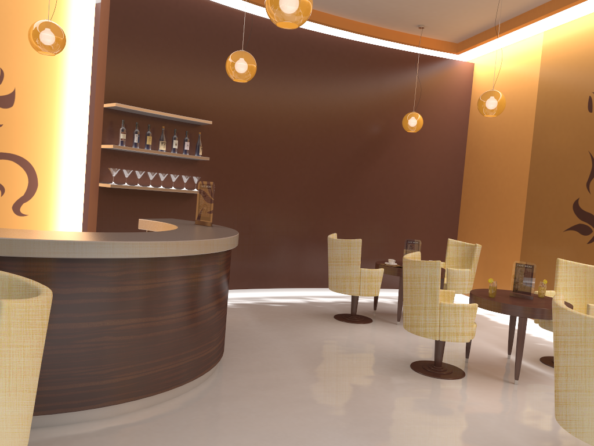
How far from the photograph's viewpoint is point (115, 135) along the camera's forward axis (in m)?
5.77

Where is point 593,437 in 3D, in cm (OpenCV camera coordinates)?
(145, 105, 252)

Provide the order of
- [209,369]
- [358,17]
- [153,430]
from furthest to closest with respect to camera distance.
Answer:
[358,17]
[209,369]
[153,430]

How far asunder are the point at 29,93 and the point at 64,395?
400cm

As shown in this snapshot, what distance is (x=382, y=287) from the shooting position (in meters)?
8.09

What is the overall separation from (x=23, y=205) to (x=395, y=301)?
510 centimetres

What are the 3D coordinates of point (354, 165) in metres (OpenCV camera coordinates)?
(0.86, -0.86, 7.76)

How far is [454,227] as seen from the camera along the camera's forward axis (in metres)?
8.40

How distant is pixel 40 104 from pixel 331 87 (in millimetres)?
3858

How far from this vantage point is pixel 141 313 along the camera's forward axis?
3206 millimetres

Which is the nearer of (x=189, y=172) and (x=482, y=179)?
(x=189, y=172)

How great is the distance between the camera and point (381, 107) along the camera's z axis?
7.85 metres

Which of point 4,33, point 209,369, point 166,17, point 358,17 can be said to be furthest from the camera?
point 358,17

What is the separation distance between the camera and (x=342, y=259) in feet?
19.6

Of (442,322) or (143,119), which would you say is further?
(143,119)

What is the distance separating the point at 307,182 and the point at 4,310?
19.4 feet

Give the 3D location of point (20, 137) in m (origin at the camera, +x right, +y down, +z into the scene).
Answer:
(-3.05, -0.94, 5.67)

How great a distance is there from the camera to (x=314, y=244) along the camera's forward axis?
761 centimetres

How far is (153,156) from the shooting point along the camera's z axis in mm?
6146

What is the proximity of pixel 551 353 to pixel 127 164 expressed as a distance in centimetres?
512

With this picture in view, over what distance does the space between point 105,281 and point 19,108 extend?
3.59 m

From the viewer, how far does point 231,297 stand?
22.9ft
